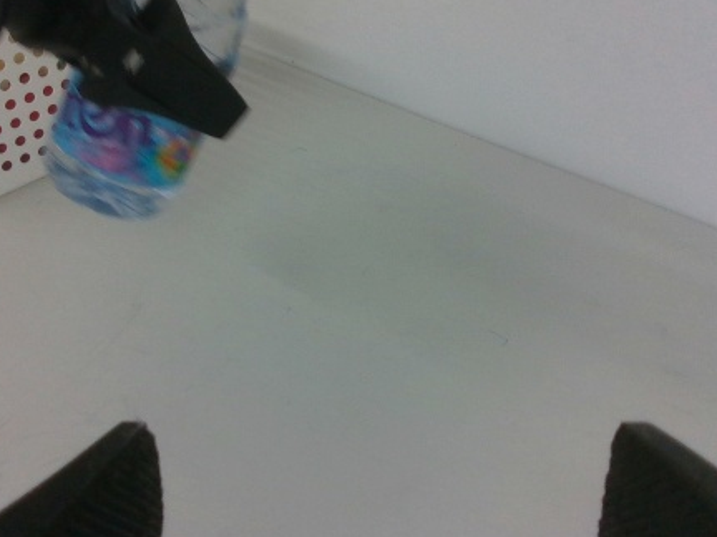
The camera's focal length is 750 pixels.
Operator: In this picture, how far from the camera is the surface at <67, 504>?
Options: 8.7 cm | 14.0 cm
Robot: 8.7 cm
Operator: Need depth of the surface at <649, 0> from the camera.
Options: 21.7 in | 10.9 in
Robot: 21.7 in
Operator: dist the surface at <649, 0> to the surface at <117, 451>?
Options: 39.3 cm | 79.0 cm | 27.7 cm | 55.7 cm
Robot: 55.7 cm
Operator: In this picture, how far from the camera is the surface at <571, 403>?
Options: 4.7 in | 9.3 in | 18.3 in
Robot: 18.3 in
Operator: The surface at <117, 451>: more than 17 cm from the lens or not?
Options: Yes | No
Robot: No
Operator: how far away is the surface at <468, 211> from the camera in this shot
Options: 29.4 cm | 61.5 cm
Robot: 61.5 cm
